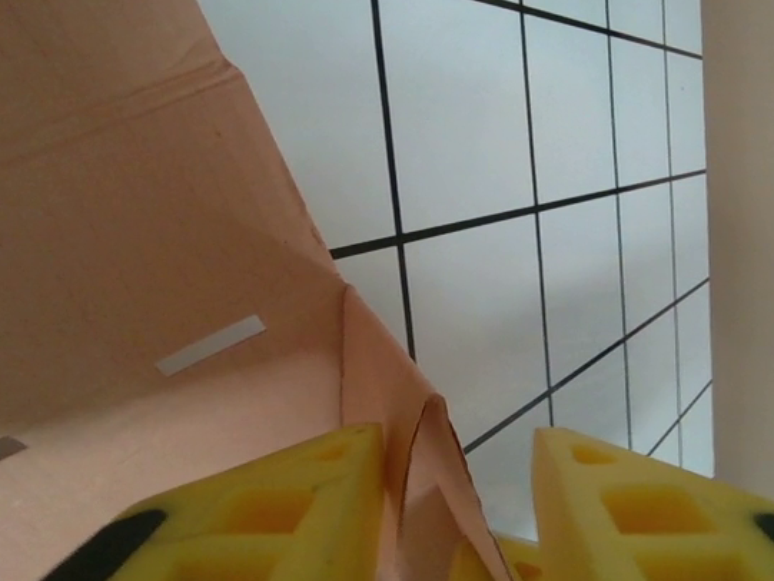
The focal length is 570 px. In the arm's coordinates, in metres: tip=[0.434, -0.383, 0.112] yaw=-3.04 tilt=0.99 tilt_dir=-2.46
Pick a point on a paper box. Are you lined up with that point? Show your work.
Paper box: at (155, 229)
Spot straight below the gripper: (429, 444)
Offset right in the picture ≈ -0.021 m
Offset up in the picture ≈ 0.038 m
Picture right, in the arm's axes = (cos(yaw), sin(yaw)) = (cos(-3.04), sin(-3.04)) = (-0.995, -0.101)
Picture up, in the arm's axes = (-sin(yaw), cos(yaw)) = (0.101, -0.995)
Move = offset right × picture right + offset up × picture up = -0.021 × (-0.995, -0.101) + 0.038 × (0.101, -0.995) = (0.025, -0.036) m
New position = tip + move = (0.434, -0.383) + (0.025, -0.036) = (0.459, -0.419) m
Distance to move = √(0.025² + (-0.036)²) = 0.044 m
Lined up (within 0.02 m)? 0.044 ≥ 0.02, so no
